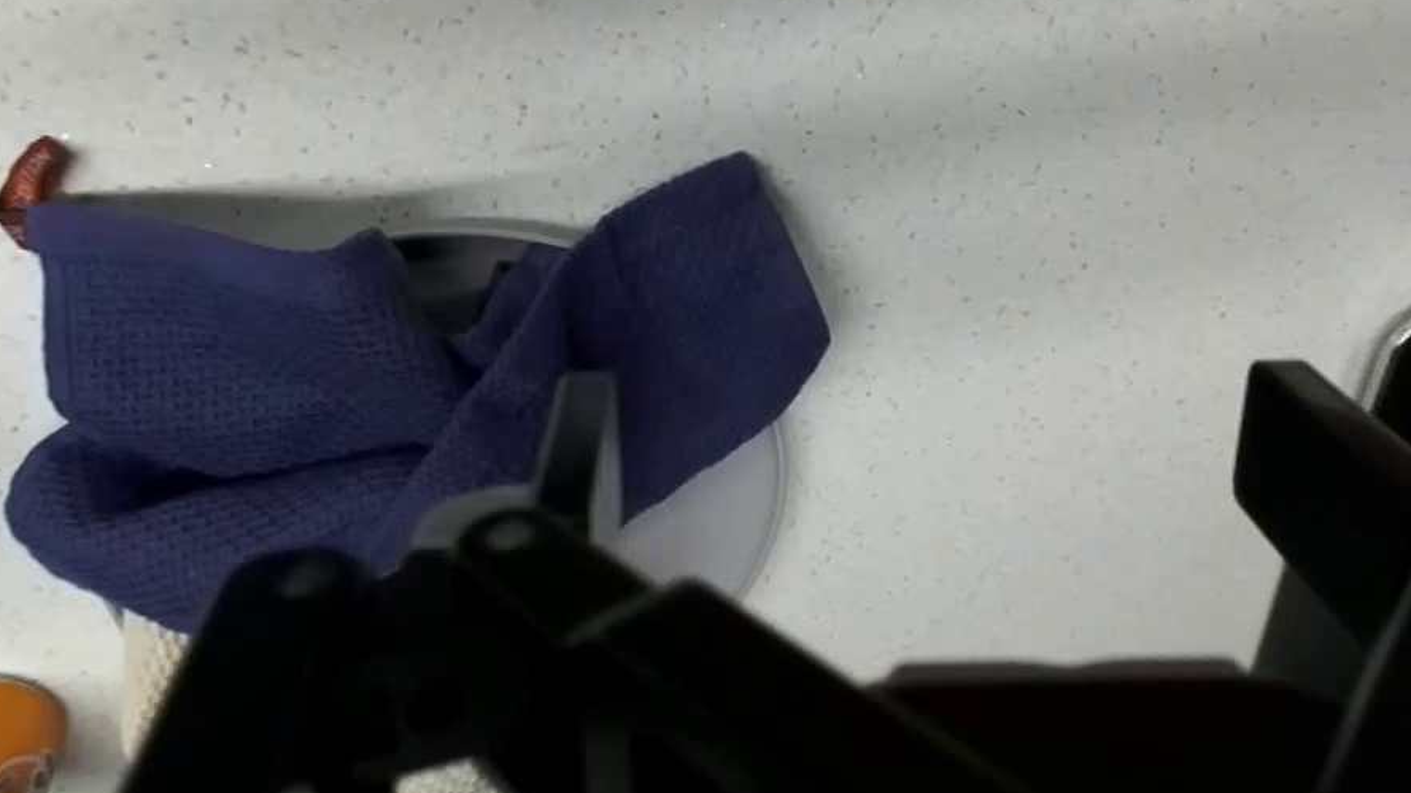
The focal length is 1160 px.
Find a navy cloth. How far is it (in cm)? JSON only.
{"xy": [274, 404], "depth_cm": 37.4}
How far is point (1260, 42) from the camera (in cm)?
44.2
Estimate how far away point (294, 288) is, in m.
0.33
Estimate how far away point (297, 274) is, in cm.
32.7
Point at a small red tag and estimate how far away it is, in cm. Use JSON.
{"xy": [34, 178], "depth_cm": 36.1}
